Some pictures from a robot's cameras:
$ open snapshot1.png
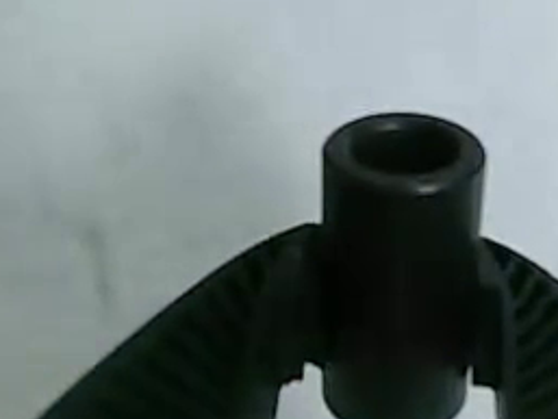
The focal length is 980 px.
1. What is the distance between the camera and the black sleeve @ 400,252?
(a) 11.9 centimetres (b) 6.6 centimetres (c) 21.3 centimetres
(a)
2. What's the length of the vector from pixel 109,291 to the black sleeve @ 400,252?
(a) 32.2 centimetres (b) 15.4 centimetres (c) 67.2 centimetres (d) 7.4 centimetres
(d)
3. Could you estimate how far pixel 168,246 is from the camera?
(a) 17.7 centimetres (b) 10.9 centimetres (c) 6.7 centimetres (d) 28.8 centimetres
(a)
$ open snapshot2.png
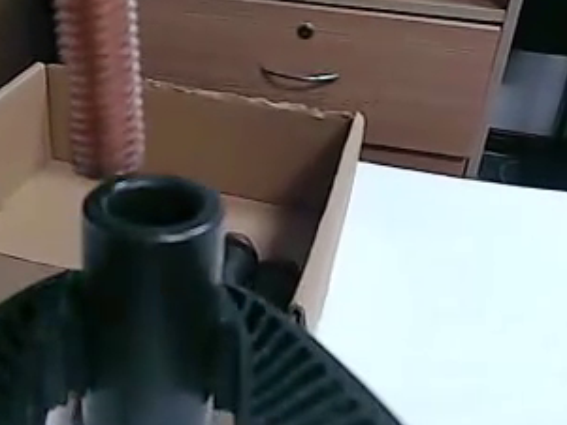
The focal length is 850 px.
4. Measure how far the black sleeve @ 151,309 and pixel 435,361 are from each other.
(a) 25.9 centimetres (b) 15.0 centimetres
(a)
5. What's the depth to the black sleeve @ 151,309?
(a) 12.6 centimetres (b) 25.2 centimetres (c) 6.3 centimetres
(a)
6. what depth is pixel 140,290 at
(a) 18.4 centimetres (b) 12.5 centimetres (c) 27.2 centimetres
(b)
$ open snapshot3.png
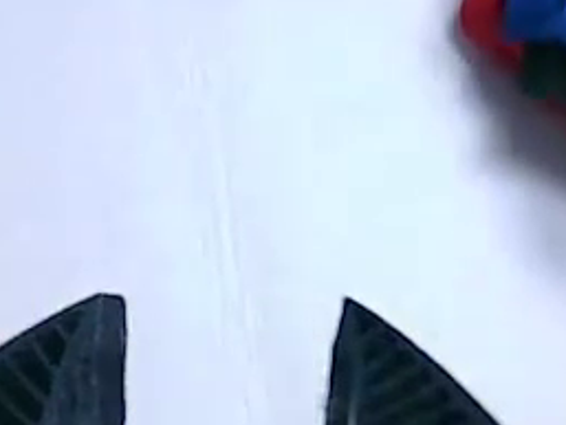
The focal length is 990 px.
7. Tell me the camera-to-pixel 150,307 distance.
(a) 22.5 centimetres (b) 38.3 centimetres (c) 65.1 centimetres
(b)
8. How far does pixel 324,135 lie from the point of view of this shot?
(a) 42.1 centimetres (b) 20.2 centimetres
(a)
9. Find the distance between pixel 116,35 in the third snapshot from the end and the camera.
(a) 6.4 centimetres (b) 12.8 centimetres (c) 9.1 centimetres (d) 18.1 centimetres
(d)
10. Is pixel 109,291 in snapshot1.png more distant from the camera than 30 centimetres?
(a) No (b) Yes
(a)
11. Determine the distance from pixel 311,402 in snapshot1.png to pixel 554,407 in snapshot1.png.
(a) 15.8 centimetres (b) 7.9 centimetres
(b)
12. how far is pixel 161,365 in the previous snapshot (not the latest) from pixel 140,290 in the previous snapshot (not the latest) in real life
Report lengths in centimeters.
1.4 centimetres
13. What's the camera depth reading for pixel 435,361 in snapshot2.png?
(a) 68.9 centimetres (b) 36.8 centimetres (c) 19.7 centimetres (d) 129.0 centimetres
(b)
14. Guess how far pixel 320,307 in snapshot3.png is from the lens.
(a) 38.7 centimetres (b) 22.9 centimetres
(a)
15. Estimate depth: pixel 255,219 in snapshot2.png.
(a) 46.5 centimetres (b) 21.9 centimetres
(a)
